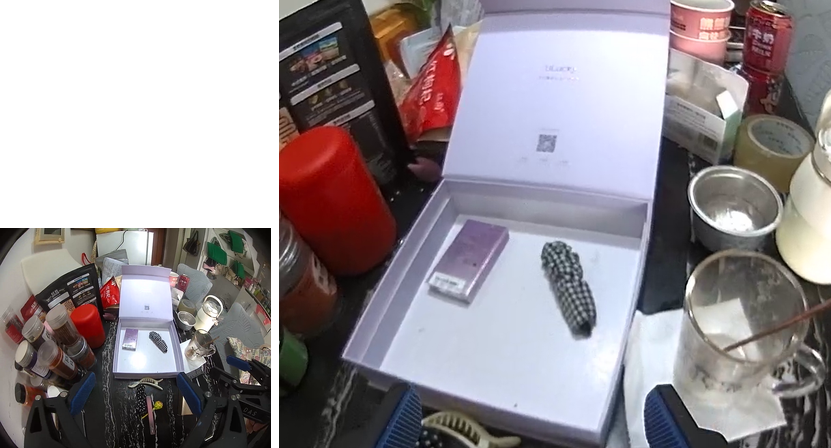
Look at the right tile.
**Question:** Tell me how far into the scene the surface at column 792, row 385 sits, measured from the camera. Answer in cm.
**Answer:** 26.7 centimetres

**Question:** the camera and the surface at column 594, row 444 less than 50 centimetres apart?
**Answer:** yes

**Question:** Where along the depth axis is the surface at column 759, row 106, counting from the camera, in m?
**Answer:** 0.523 metres

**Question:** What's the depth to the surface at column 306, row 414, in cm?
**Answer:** 32.4 centimetres

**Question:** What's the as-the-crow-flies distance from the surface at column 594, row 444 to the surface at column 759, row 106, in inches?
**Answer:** 19.1 inches

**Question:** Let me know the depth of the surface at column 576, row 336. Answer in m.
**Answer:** 0.357 metres

